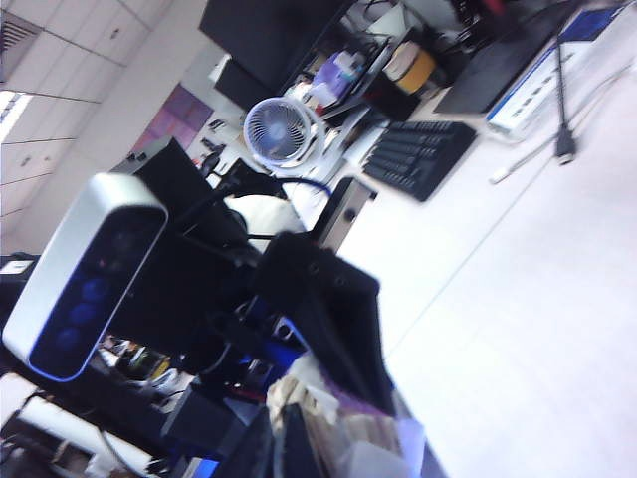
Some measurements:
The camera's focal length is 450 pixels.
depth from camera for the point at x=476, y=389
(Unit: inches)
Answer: 15.4 inches
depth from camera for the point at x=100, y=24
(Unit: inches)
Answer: 177.6 inches
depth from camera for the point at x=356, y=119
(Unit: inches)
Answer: 50.4 inches
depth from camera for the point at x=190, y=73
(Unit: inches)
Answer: 203.3 inches
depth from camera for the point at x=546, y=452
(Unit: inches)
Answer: 12.0 inches
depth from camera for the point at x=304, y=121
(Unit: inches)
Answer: 54.8 inches
